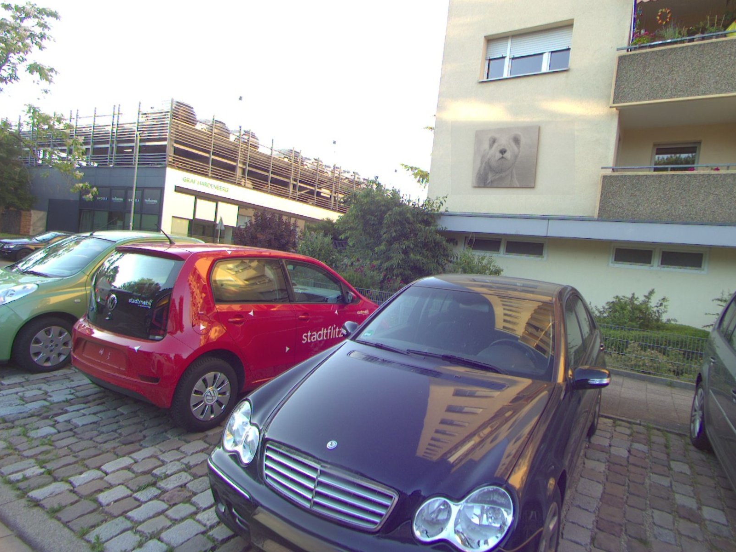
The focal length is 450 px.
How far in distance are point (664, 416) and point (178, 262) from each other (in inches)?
213

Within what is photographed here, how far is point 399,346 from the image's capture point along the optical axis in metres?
3.28

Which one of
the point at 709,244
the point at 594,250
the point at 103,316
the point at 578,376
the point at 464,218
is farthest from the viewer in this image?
the point at 464,218

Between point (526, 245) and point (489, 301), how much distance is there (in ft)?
32.1

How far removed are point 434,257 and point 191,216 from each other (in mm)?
21646

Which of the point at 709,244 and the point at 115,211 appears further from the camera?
the point at 115,211

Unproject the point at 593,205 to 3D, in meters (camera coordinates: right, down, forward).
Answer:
(5.65, -1.68, 11.31)

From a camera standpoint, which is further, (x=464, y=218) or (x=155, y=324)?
(x=464, y=218)

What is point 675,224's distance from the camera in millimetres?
9725

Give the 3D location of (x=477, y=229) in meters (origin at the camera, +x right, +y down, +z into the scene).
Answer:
(2.97, -1.21, 12.31)

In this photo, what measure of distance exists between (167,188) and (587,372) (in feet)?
95.9

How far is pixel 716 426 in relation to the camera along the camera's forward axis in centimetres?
372

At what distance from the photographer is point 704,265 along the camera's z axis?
10.1 m

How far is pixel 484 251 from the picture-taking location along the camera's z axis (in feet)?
42.8

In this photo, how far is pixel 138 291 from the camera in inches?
148

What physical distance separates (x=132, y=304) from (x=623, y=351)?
26.2 ft

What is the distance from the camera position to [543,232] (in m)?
11.3

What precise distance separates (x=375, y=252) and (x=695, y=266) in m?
7.79

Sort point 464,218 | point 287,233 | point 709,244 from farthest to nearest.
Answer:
point 287,233, point 464,218, point 709,244

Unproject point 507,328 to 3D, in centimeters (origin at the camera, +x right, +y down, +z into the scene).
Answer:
(142, 51, 459)

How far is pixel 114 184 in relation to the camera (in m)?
30.5

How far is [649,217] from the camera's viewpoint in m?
10.3

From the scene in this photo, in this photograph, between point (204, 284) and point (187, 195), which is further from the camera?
point (187, 195)
